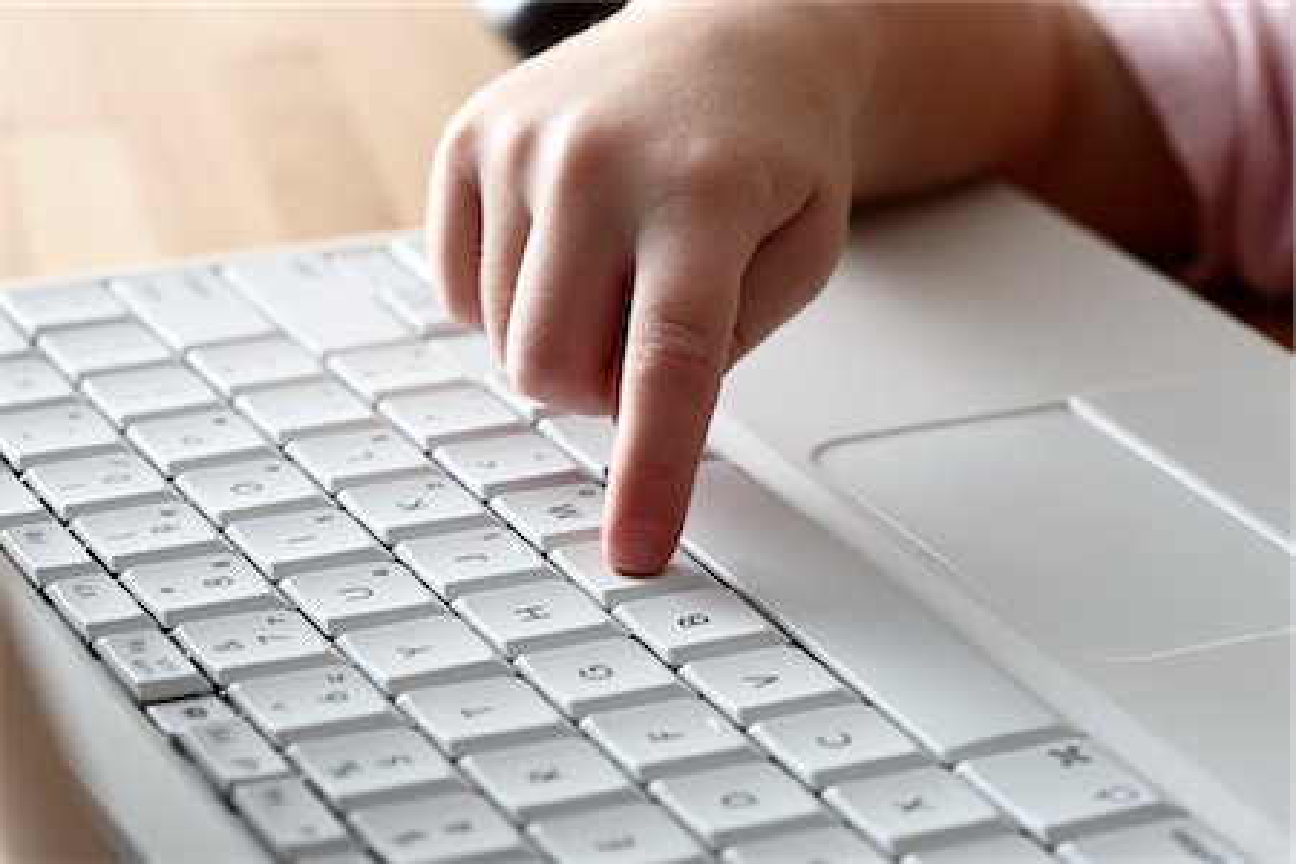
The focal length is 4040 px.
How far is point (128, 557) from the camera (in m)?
0.676
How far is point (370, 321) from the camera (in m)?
0.783
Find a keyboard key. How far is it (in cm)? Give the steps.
Position in the image: (859, 623)
Edge pixels: (695, 493), (1029, 741)
Size in the image = √((1029 − 695)² + (741 − 493)²) = 416 px
Actual size ≈ 6.8 cm
Depth = focal length × actual size / size in the image = 4040 × 6.8 / 416 = 66.0 cm
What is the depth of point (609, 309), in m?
0.730
